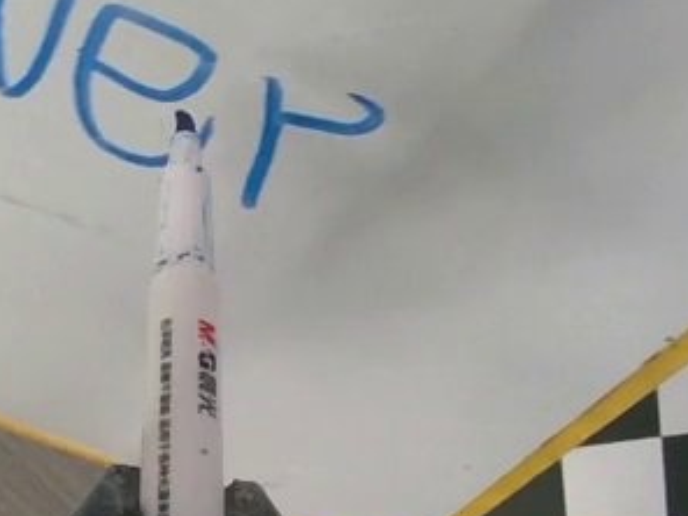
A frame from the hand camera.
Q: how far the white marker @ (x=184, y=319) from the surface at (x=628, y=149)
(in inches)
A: Around 3.3 inches, point to point.
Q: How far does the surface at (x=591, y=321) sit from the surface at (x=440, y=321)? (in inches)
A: Close to 1.3 inches.
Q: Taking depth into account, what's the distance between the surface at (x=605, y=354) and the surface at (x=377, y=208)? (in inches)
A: Best guess: 2.5 inches.
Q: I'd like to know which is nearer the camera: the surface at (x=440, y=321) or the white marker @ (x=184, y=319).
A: That would be the white marker @ (x=184, y=319).
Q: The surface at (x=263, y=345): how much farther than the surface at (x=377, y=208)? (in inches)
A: Around 2.3 inches, I think.
